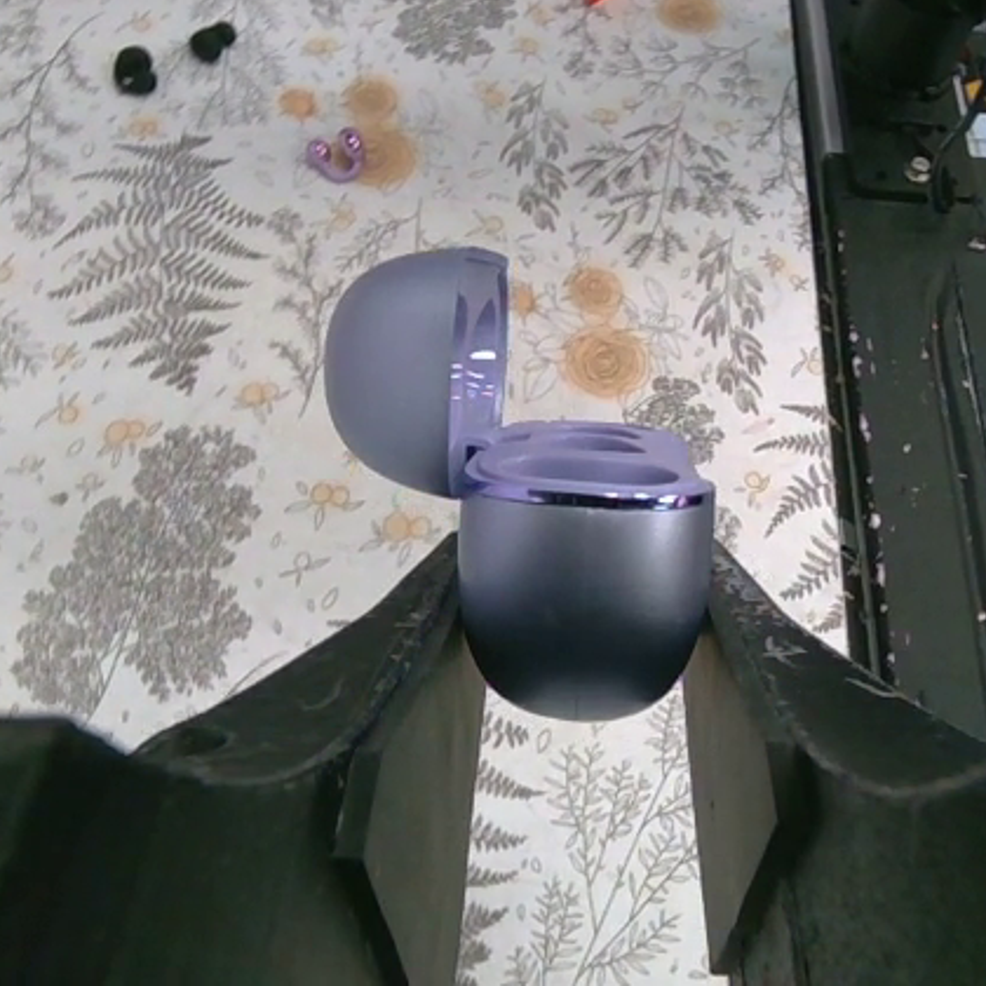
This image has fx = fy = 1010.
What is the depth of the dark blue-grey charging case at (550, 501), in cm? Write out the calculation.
Real span: about 5.3 cm
Edge pixels: (405, 257), (663, 691)
Span in the image = sqrt((663 - 405)^2 + (691 - 257)^2) = 505 px
Depth = focal length * real span / span in the image = 1010 * 5.3 / 505 = 10.6 cm
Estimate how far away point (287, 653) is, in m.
0.41
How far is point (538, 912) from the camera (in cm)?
37.1
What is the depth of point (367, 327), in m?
0.10
